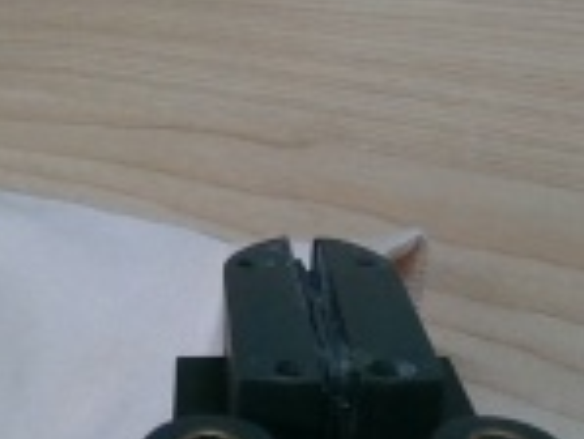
Along the viewing direction, how far away is the surface at (x=205, y=409), in m? A rough figure will do.
The camera sees the surface at (x=205, y=409) at a depth of 0.08 metres.
distance from camera to the surface at (x=503, y=260), in m? A rough figure will do.
The surface at (x=503, y=260) appears at a camera distance of 0.17 metres.
From the camera, how far is the surface at (x=358, y=417), in m? A rough figure will do.
The camera is separated from the surface at (x=358, y=417) by 0.08 metres.
Please identify which of the surface at (x=25, y=335) and the surface at (x=221, y=390) is nearest the camera.
From the camera's viewpoint, the closer of the surface at (x=25, y=335) and the surface at (x=221, y=390) is the surface at (x=221, y=390).
